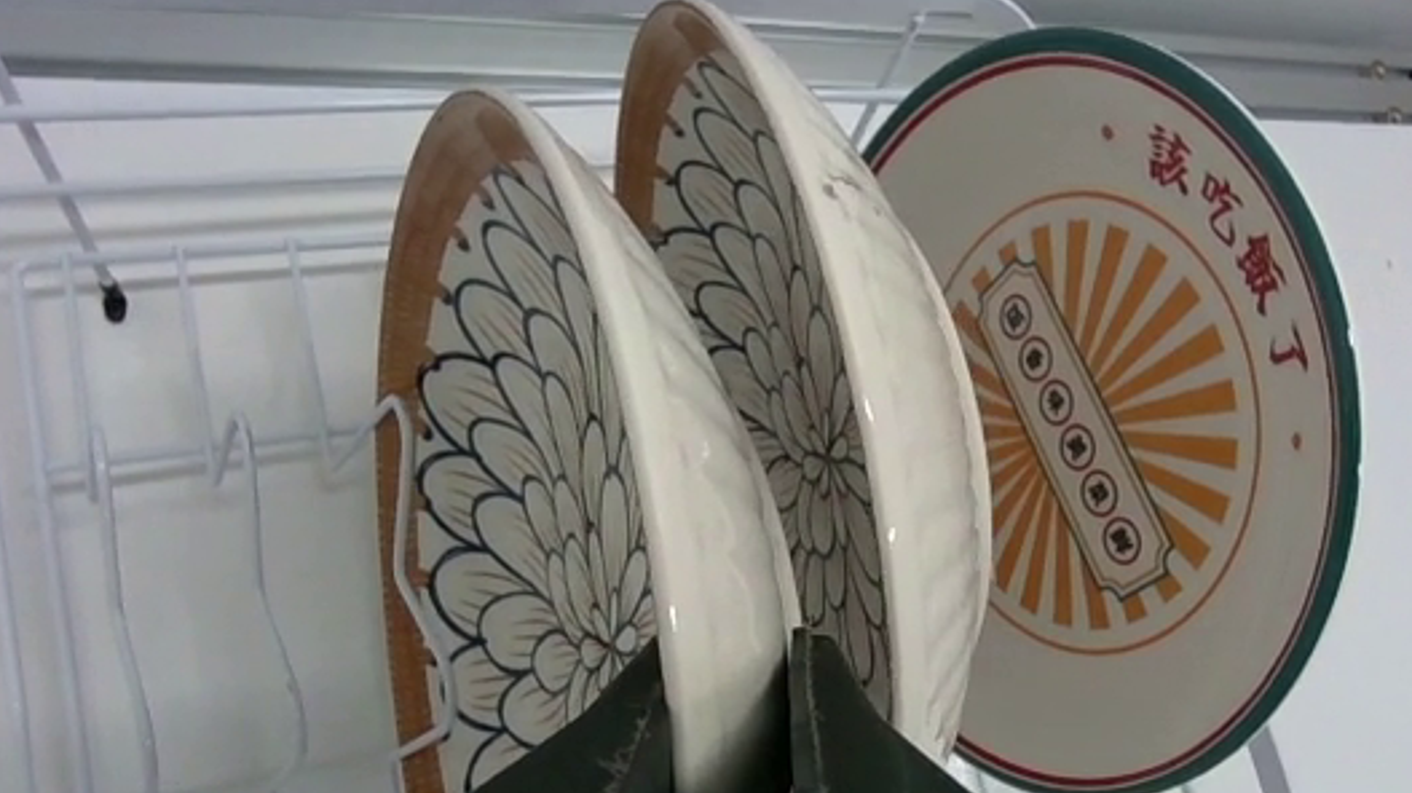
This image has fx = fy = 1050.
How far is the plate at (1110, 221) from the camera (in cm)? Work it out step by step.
Real size ~ 17.4 cm
Opposite edges: (1074, 29), (1193, 773)
Apparent size = sqrt((1193 - 1074)**2 + (773 - 29)**2) = 753 px
Distance = focal length * real size / apparent size = 1050 * 17.4 / 753 = 24.3 cm
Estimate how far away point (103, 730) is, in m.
0.286
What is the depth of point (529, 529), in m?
0.229
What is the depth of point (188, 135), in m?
0.337
